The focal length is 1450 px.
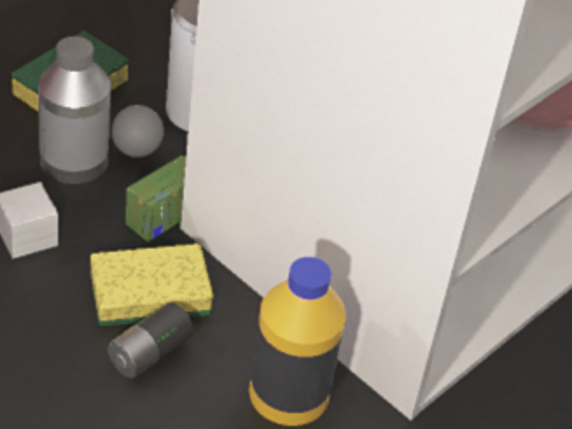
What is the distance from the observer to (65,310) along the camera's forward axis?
45.72 inches

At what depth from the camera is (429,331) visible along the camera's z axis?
41.39 inches

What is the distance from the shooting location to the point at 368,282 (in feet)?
3.536

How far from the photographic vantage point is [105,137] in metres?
1.250

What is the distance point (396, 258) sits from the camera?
40.91 inches

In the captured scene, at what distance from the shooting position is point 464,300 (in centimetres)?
120.4

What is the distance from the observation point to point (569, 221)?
1284mm

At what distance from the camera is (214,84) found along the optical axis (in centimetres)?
110.3

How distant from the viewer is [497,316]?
119.5 cm
